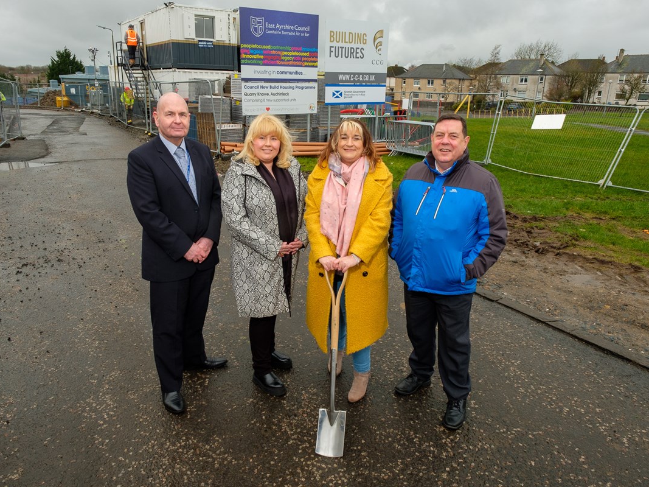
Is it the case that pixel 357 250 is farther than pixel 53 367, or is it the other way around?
pixel 53 367

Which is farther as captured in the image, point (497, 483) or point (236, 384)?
point (236, 384)

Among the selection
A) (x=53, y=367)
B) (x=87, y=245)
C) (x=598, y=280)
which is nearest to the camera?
(x=53, y=367)

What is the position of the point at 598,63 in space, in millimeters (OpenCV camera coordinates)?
(33091, -21797, 57537)

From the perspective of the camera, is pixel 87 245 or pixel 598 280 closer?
pixel 598 280

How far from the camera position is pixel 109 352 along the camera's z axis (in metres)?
3.94

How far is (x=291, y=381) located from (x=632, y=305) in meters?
3.57

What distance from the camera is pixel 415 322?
10.6 feet

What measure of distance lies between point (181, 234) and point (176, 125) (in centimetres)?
67

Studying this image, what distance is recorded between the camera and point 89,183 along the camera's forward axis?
10484mm

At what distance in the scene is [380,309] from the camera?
3169mm

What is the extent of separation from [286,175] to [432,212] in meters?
0.99

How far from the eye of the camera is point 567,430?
3048 millimetres

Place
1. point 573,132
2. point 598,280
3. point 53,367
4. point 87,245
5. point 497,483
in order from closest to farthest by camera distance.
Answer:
point 497,483 < point 53,367 < point 598,280 < point 87,245 < point 573,132

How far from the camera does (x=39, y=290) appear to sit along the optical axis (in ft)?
16.8

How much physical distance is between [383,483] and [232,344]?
6.18 feet

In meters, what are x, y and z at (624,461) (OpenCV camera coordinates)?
(1.76, 1.28, 2.78)

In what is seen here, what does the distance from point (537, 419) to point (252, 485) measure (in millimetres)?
1882

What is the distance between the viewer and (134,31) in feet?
83.1

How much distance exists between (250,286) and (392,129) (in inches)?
464

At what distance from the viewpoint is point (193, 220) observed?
123 inches

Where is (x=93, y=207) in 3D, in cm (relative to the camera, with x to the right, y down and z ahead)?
(-405, -62, 854)

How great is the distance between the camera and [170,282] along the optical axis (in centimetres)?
312
